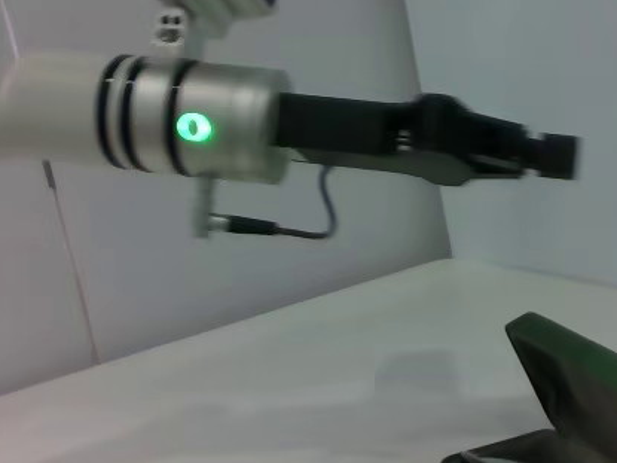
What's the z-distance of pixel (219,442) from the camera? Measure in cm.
55.6 cm
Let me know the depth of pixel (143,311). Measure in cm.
77.4 cm
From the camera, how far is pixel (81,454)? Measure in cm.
58.0 cm
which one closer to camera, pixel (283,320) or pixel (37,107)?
pixel (37,107)
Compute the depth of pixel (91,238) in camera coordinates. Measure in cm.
74.4 cm
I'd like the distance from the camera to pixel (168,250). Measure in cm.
77.7 cm
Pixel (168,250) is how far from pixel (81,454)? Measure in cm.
23.3 cm
